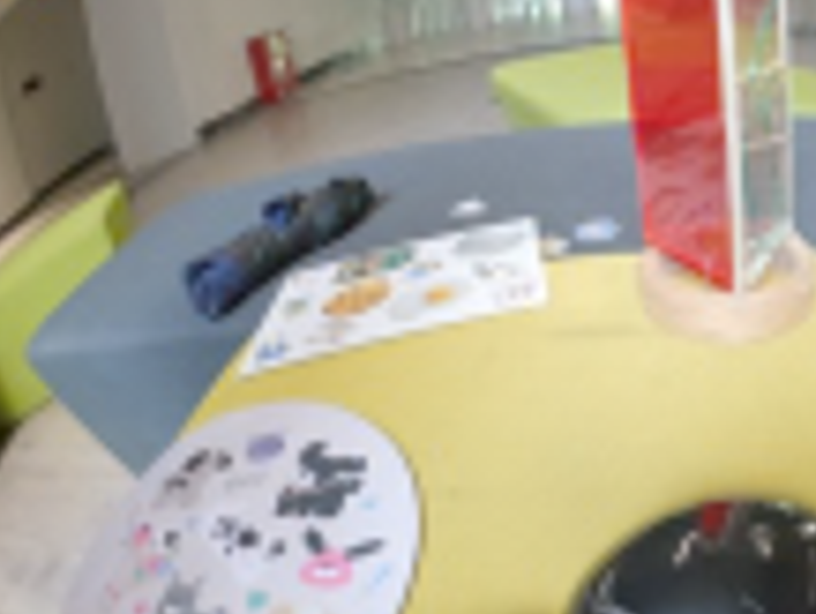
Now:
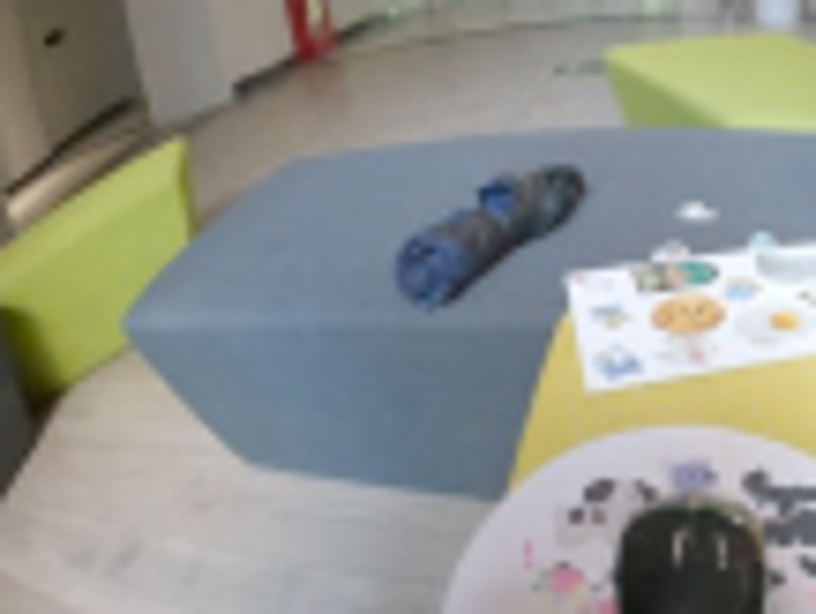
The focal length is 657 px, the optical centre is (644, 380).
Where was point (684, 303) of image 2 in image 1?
[362, 288]
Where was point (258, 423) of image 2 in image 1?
[135, 441]
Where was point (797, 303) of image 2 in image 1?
[467, 276]
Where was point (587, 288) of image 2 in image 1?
[296, 285]
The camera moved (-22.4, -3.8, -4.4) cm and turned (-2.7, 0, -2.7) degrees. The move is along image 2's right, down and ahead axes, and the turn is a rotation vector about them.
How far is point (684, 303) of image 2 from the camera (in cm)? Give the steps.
Match in image 1: (362, 288)
Lens distortion: too large to triangulate
Depth ≈ 46.9 cm
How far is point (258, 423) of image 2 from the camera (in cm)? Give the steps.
Match in image 1: (135, 441)
Lens distortion: too large to triangulate
Depth ≈ 79.6 cm
